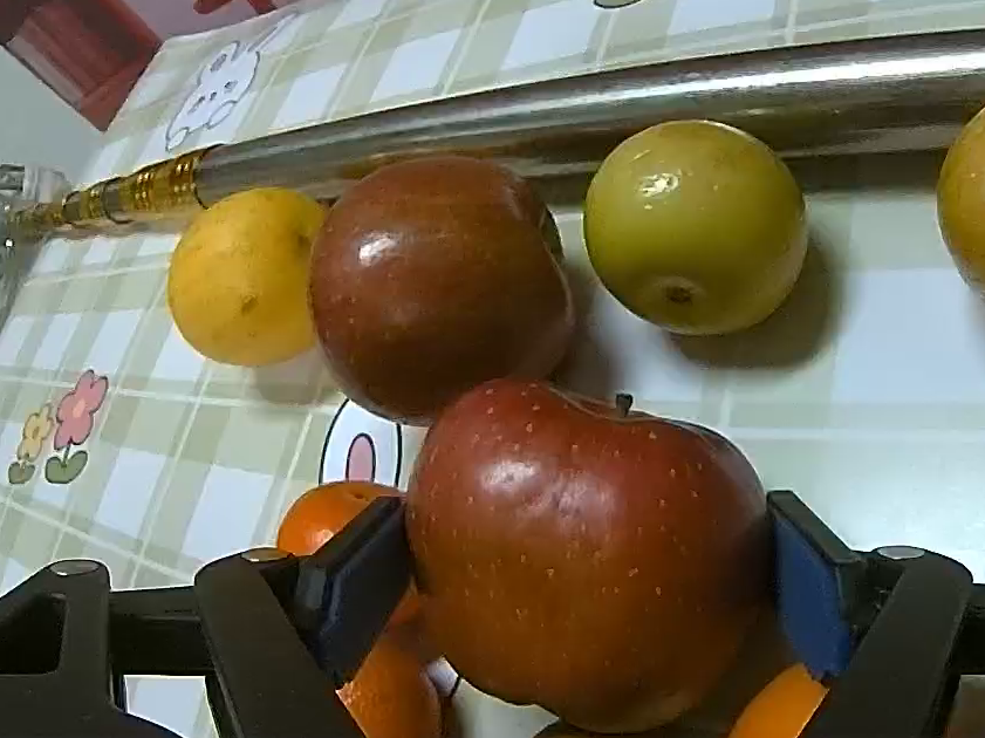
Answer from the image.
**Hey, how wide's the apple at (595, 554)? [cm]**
5.5 centimeters.

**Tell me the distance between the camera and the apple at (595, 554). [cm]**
11.3 centimeters.

